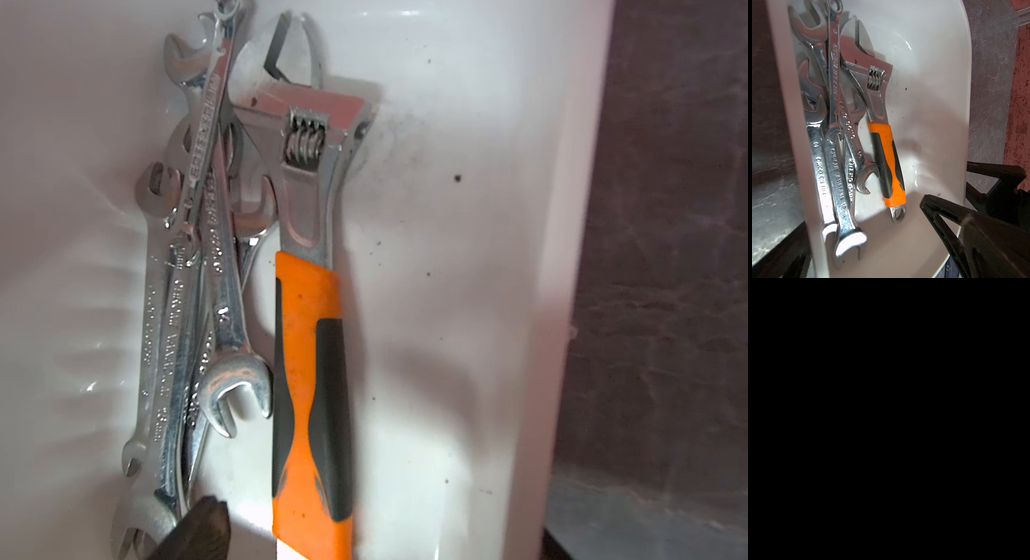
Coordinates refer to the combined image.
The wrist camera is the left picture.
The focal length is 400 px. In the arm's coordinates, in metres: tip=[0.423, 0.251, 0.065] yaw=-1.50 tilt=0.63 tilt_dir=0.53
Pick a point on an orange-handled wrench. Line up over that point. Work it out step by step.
Orange-handled wrench: at (311, 386)
Going straight down, the gripper lands at: (390, 468)
Error right in the picture ≈ -0.023 m
Error up in the picture ≈ 0.026 m
Picture right, in the arm's axes = (cos(yaw), sin(yaw)) = (cos(-1.50), sin(-1.50)) = (0.071, -0.997)
Picture up, in the arm's axes = (-sin(yaw), cos(yaw)) = (0.997, 0.071)
Move = error right · picture right + error up · picture up = -0.023 · (0.071, -0.997) + 0.026 · (0.997, 0.071) = (0.024, 0.025) m
Target = tip + move = (0.423, 0.251) + (0.024, 0.025) = (0.447, 0.276) m
Length of the move = √(0.024² + 0.025²) = 0.035 m
Already lined up (within 0.02 m)? 0.035 ≥ 0.02, so no
